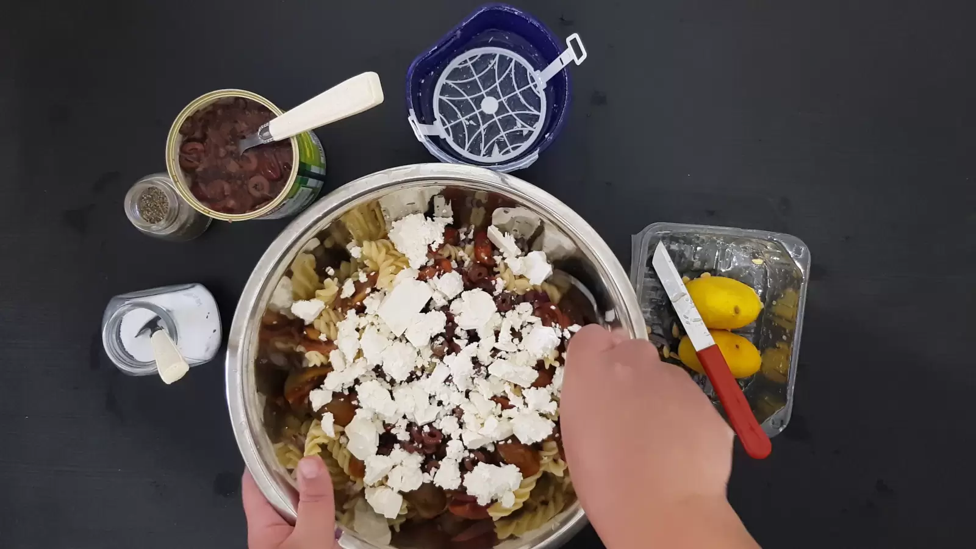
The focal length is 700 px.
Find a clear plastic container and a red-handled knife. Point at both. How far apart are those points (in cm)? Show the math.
Clear plastic container: at (748, 268), depth ≈ 65.8 cm
Red-handled knife: at (712, 360), depth ≈ 57.1 cm
Gap across the image ≈ 9.8 cm
Depth gap = 65.8 − 57.1 = 8.7 cm
Total distance = √(gap across the image² + depth gap²) = √(9.8² + 8.7²) = 13.1 cm
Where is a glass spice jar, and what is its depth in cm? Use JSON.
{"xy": [162, 210], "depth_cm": 60.8}
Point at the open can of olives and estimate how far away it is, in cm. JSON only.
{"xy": [234, 171], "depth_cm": 55.0}
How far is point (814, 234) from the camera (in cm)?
66.5
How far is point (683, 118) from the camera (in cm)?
65.2
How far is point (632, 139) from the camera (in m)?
0.650
